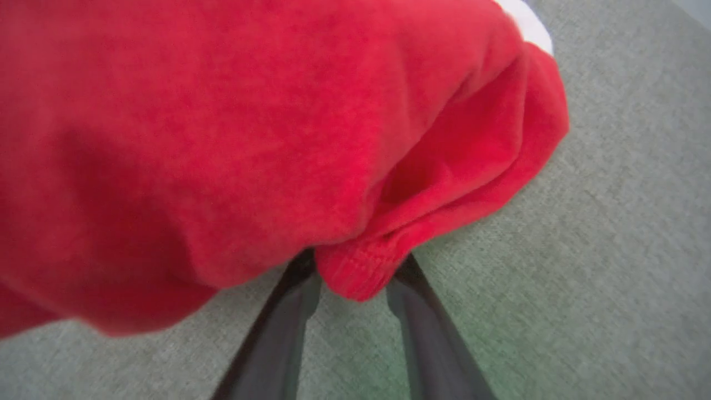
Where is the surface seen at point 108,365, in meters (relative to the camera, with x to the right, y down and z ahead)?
(-0.093, 0.063, 0.099)

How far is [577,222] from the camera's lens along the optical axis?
10.8cm

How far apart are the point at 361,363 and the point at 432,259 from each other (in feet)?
0.14

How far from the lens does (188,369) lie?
0.10 metres

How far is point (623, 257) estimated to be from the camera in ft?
0.35

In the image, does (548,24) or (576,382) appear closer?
(576,382)

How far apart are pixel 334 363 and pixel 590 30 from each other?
0.658ft

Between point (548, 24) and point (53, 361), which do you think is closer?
point (53, 361)

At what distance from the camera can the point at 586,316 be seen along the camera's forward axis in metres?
0.10

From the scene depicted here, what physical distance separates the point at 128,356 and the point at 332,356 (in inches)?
3.02

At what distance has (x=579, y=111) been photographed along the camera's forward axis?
0.12 m

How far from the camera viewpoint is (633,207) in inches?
4.40

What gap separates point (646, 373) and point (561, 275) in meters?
0.05

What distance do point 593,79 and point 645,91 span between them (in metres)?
0.03

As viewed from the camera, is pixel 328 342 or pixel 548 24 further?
pixel 548 24

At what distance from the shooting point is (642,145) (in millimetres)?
121

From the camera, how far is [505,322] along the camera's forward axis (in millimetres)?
98

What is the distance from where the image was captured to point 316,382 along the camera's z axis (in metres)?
0.09

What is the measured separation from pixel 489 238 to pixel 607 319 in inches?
2.15

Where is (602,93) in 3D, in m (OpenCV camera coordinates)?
(0.119, -0.050, 0.126)

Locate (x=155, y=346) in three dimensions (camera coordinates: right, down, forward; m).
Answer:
(-0.073, 0.054, 0.098)
